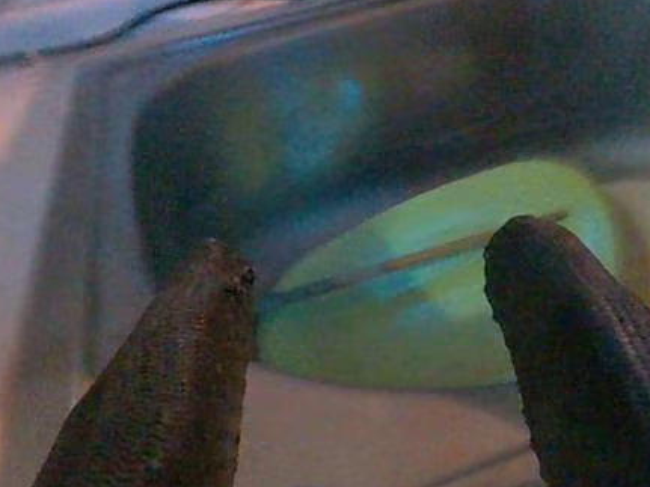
camera-to-spot at pixel (382, 367) distance = 36.4 cm
lens-to-thin stick-like utensil @ (407, 261) distance = 41.6 cm
the spot at pixel (510, 264) camera depth = 9.7 cm
